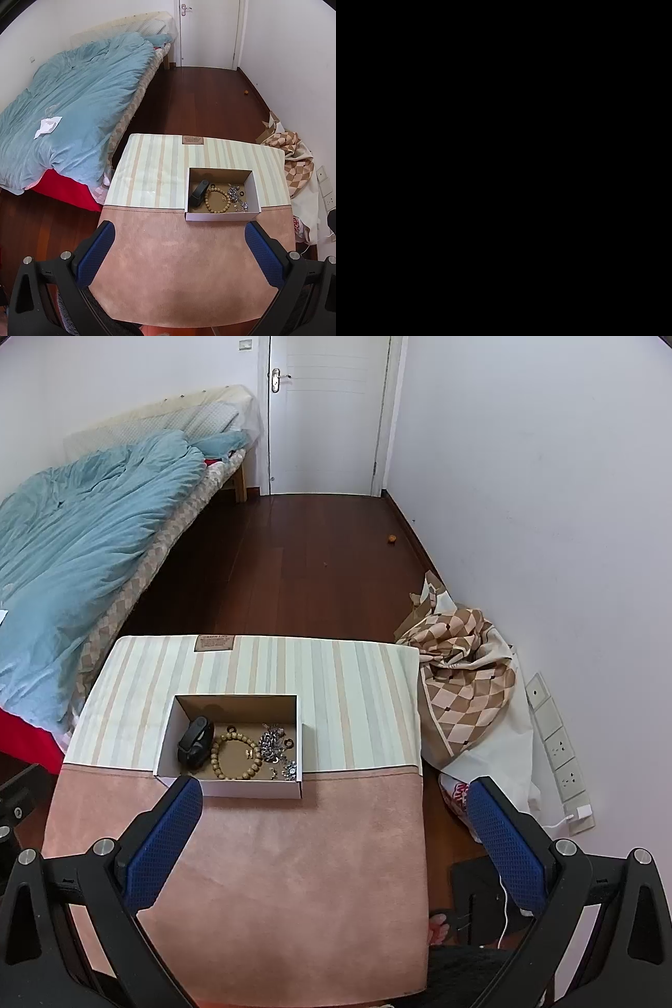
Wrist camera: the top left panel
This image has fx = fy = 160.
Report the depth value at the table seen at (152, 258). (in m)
0.341 metres.

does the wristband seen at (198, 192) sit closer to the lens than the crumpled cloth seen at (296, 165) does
Yep.

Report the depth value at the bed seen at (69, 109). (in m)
0.467 metres.

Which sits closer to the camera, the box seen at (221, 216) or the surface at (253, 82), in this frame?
The box seen at (221, 216).

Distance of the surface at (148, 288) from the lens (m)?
0.297 metres.

